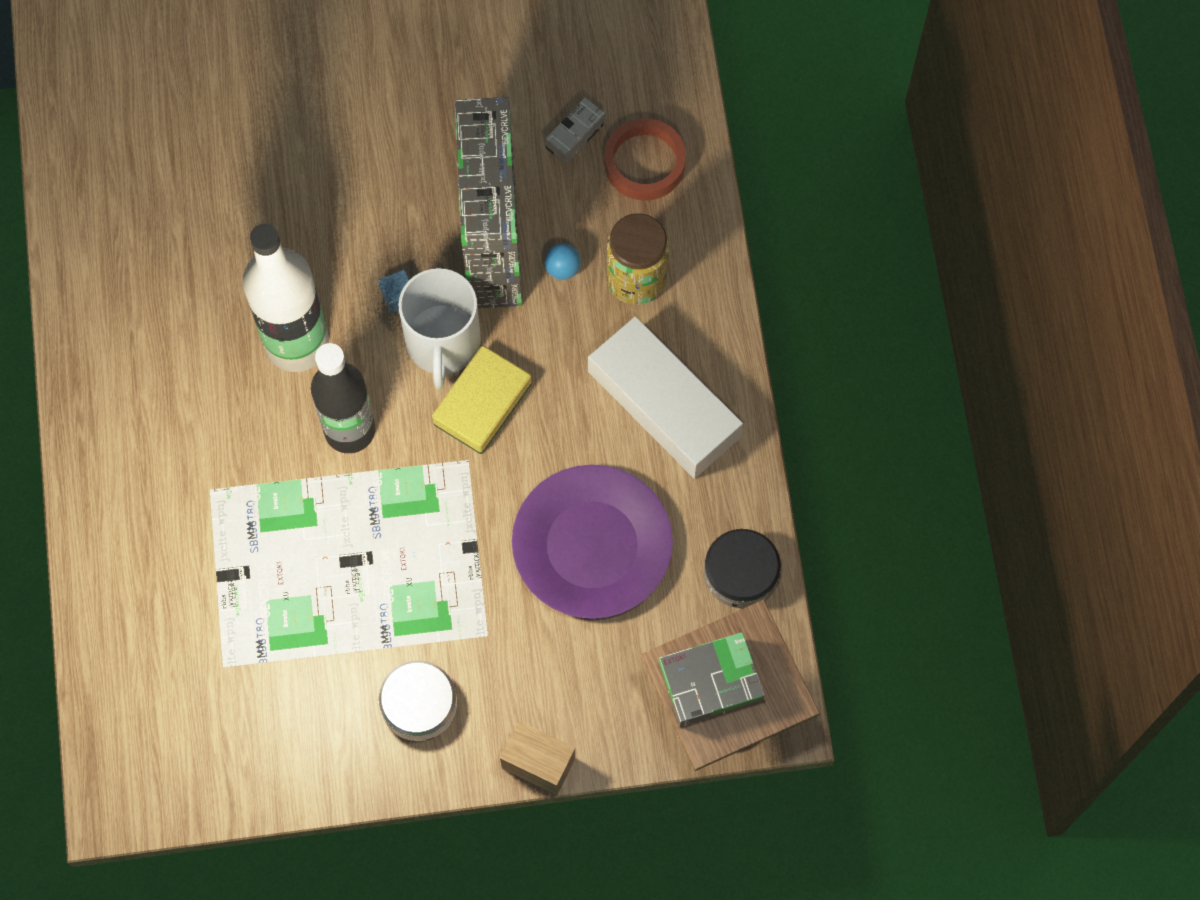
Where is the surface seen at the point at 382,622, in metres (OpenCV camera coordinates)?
(-0.244, 0.194, 2.828)

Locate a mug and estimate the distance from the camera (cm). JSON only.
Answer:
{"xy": [440, 322], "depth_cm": 294.3}

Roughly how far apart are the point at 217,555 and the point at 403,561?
211 mm

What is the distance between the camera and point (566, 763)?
272.1 centimetres

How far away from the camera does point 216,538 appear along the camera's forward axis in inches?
112.62

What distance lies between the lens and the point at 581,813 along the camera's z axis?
3428 mm

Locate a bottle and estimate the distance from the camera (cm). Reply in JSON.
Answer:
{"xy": [342, 402], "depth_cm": 275.2}

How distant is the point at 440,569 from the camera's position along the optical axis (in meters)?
2.849

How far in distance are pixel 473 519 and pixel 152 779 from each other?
0.459 m

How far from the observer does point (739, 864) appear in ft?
11.174

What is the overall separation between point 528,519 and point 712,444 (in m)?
0.225

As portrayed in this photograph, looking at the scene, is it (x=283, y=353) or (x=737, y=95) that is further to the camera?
(x=737, y=95)

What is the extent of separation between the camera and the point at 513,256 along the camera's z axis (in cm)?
281.6

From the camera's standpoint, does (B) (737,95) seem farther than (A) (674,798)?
Yes

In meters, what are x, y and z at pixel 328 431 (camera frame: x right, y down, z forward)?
(-0.306, -0.021, 2.838)

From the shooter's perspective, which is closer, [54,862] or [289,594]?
[289,594]

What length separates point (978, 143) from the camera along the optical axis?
3293 mm

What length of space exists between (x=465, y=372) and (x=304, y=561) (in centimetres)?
28.4

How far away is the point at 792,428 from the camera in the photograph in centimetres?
361.0
